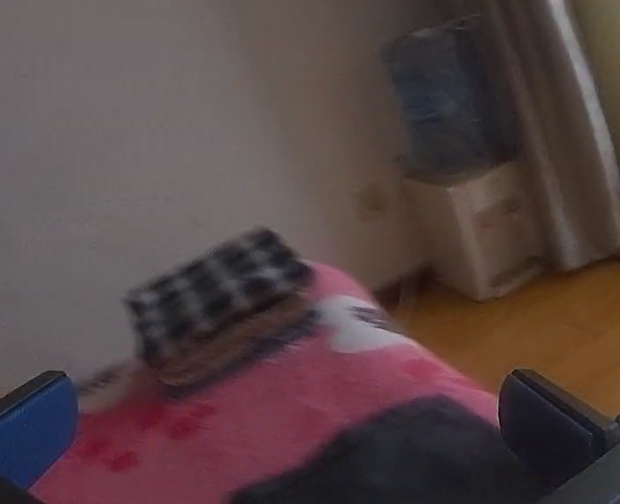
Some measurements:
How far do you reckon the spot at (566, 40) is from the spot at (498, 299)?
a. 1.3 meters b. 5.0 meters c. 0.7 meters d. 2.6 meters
c
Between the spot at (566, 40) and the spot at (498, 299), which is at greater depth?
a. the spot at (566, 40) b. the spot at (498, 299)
b
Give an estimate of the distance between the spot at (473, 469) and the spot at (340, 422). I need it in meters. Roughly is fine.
0.2 meters
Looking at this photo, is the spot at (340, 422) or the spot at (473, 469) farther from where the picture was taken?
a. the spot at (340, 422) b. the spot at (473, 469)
a
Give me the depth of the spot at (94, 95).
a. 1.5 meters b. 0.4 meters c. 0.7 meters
a
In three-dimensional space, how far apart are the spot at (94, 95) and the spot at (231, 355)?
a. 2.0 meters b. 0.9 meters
b
